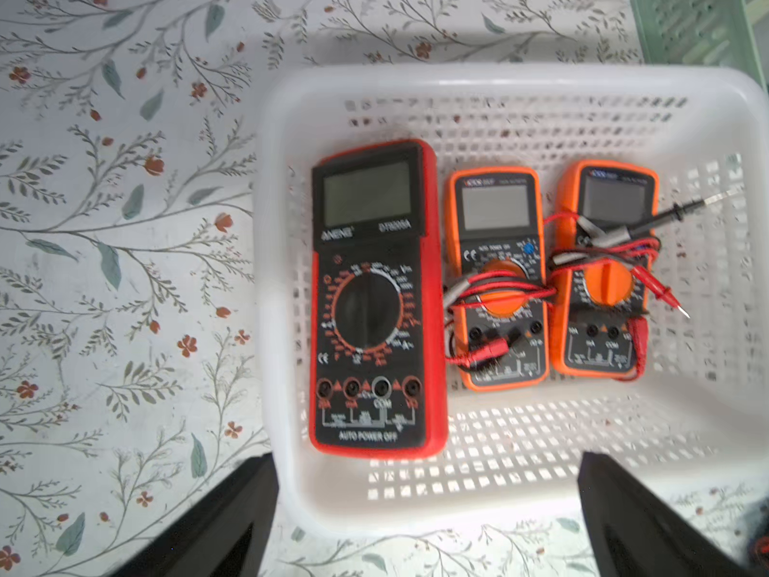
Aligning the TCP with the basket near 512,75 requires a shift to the right.
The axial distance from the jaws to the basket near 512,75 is 0.177 metres.
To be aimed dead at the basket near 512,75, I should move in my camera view up.
